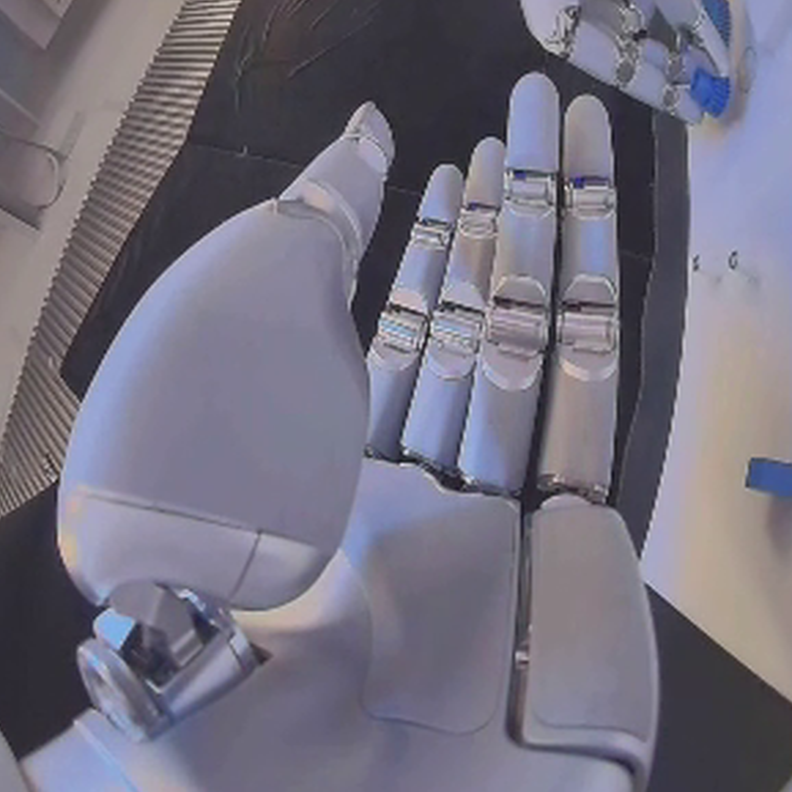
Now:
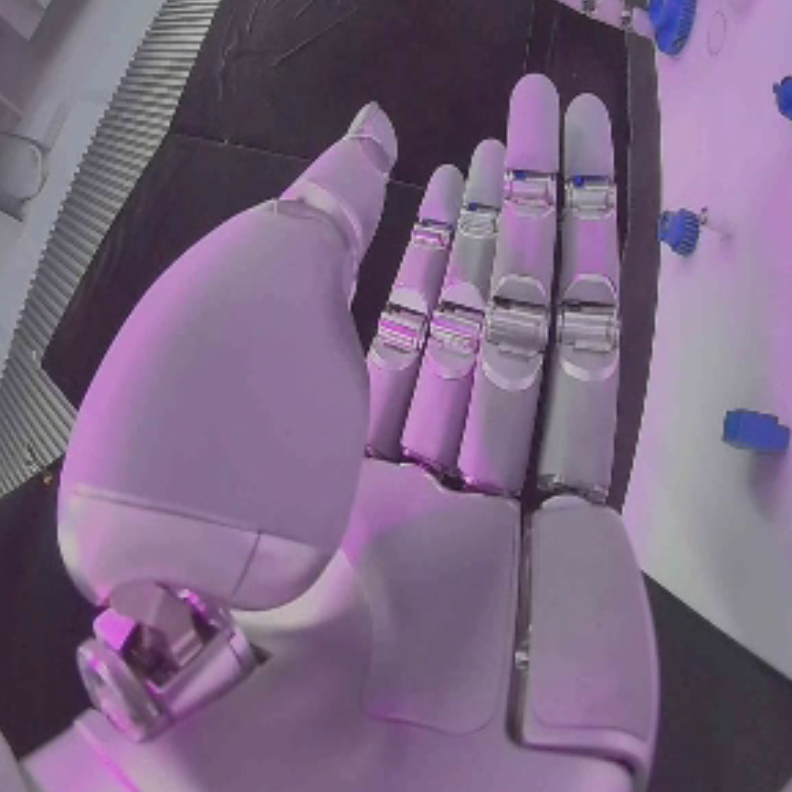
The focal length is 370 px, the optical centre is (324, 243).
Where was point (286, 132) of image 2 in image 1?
[303, 144]
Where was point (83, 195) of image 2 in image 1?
[99, 204]
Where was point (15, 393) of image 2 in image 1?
[32, 400]
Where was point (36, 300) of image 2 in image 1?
[54, 307]
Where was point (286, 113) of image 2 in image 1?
[302, 125]
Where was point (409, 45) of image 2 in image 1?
[425, 56]
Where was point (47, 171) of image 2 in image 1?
[64, 179]
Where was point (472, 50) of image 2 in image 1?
[488, 61]
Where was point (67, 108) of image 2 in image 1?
[83, 116]
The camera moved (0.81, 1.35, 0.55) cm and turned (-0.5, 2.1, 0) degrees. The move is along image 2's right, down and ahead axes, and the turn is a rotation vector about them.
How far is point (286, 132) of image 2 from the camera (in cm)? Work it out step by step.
In image 1: (303, 144)
Lens distortion: too large to triangulate
Depth ≈ 92.5 cm
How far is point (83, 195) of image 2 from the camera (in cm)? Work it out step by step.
In image 1: (99, 204)
Lens distortion: too large to triangulate
Depth ≈ 129.9 cm
